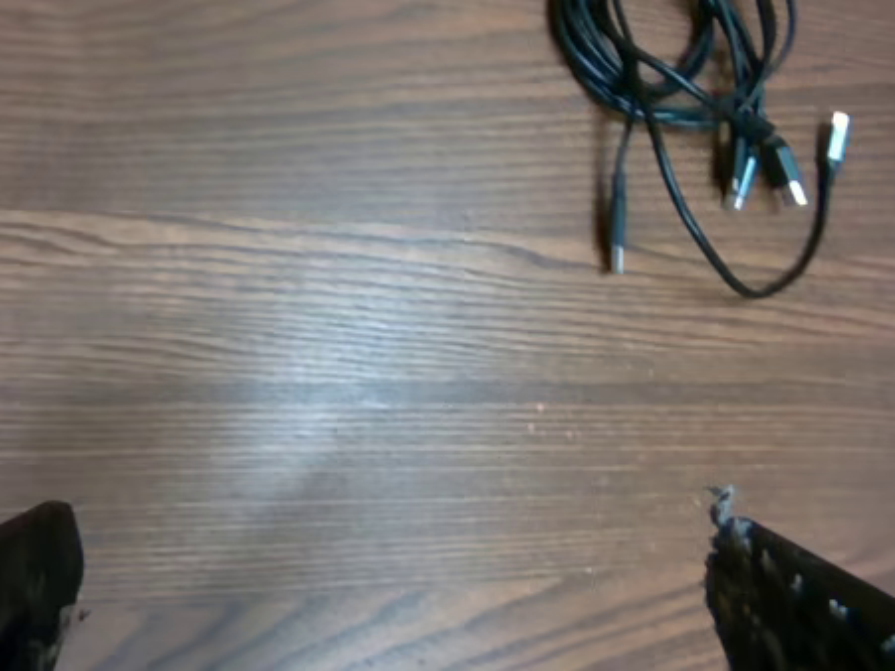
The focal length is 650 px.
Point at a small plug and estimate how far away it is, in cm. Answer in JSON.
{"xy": [778, 153], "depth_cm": 34.4}
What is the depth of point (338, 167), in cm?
30.0
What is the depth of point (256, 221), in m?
0.287
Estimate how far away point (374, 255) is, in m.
0.299
